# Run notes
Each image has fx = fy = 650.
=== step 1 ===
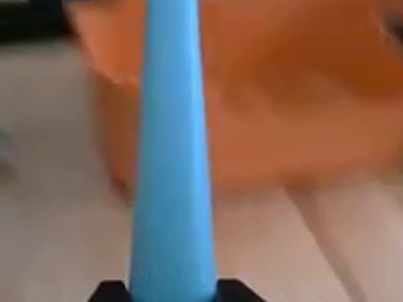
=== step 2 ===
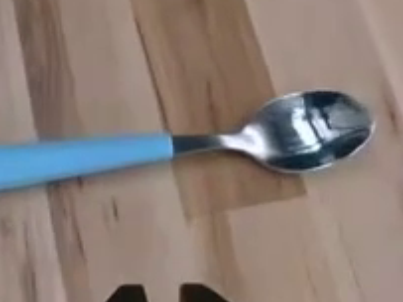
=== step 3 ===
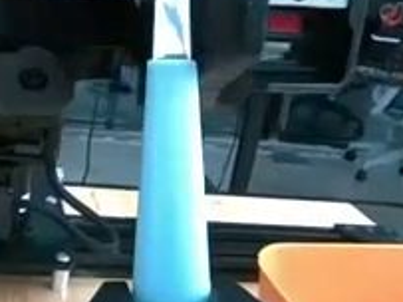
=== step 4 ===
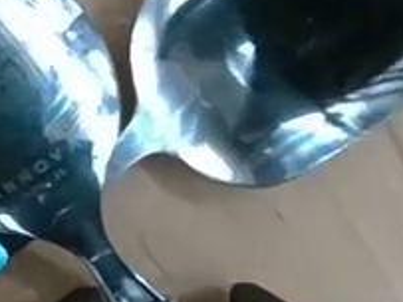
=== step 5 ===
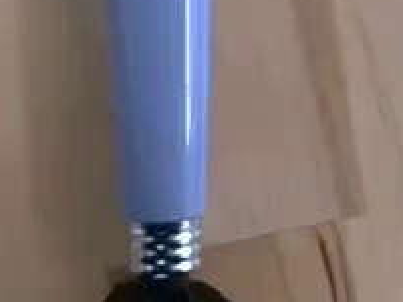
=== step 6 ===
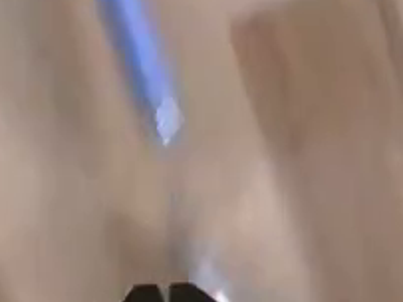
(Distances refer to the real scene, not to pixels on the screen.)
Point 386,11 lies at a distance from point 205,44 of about 4 cm.
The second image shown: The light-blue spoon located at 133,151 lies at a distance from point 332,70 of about 8 cm.
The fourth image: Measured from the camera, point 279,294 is 11 cm away.
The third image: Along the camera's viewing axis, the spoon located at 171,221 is 11 cm out.
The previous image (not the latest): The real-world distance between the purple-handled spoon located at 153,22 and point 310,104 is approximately 3 cm.
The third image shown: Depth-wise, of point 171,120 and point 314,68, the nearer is point 171,120.
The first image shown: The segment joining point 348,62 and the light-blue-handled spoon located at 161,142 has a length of 38 cm.
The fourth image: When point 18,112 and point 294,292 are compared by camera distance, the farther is point 294,292.
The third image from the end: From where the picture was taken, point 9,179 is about 8 cm away.
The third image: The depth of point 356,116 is 388 cm.
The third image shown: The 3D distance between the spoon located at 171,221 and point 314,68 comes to 10 cm.
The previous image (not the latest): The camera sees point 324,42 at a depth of 10 cm.
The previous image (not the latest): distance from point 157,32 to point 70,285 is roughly 4 cm
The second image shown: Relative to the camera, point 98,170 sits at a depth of 21 cm.
